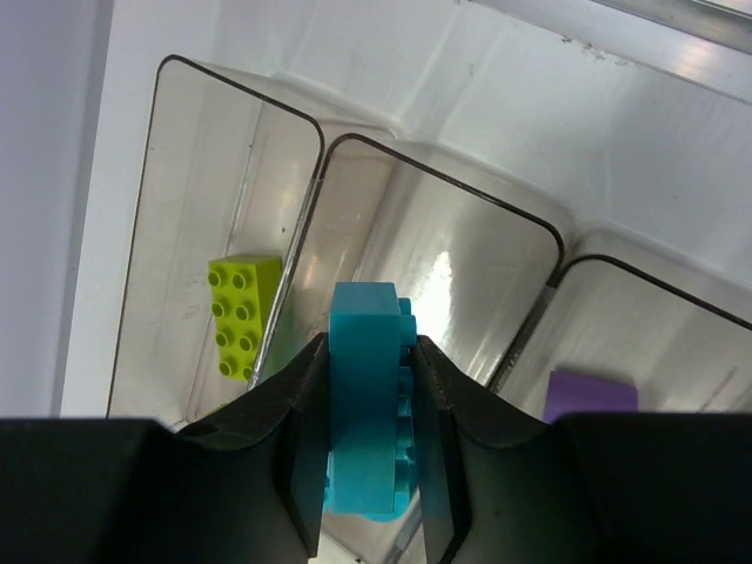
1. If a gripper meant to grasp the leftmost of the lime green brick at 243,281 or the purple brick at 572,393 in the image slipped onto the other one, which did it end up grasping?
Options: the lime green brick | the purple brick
the purple brick
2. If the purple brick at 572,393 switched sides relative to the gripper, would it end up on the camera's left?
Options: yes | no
yes
